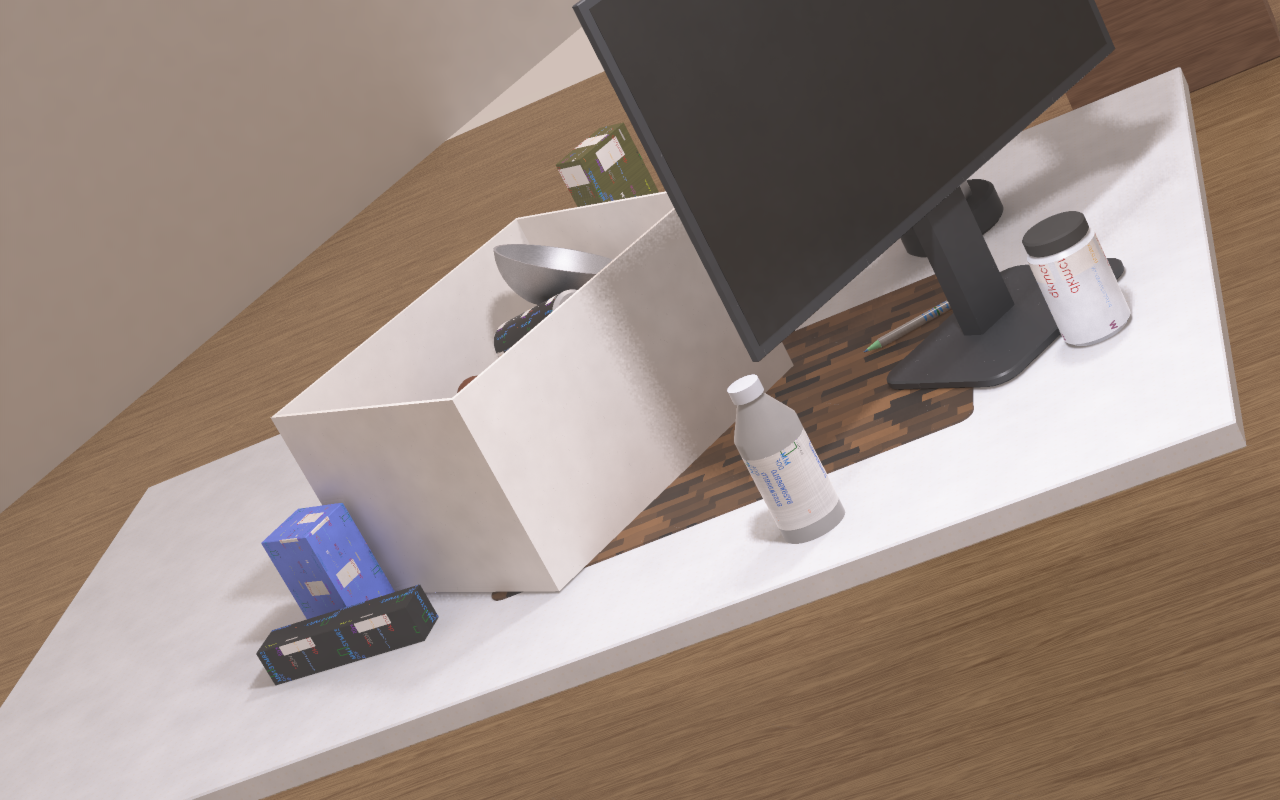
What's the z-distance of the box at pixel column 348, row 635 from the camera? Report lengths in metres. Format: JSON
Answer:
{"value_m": 2.54}
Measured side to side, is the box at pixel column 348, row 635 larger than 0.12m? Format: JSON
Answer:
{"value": false}
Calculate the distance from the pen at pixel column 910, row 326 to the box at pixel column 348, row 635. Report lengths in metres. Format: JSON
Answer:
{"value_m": 0.65}
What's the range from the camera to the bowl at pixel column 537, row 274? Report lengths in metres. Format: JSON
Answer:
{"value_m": 2.63}
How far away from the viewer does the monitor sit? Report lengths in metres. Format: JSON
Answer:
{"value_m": 2.39}
